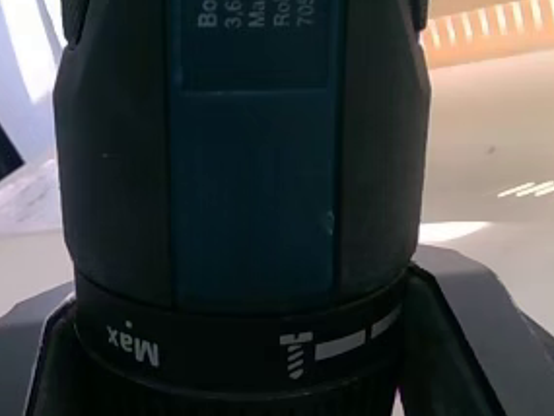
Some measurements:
* **camera-to-spot at (226, 370) distance:** 72 millimeters.
* **est. distance the spot at (321, 370) to the spot at (168, 360):** 15 millimeters.
* **true distance the spot at (284, 238) to the spot at (203, 82):** 16 millimeters.
* **d(the spot at (383, 224), the spot at (226, 370)):** 20 millimeters.
* **camera depth of the spot at (203, 82):** 65 millimeters.
* **measured depth of the spot at (168, 360):** 72 millimeters.
* **depth reading for the spot at (383, 224):** 74 millimeters.
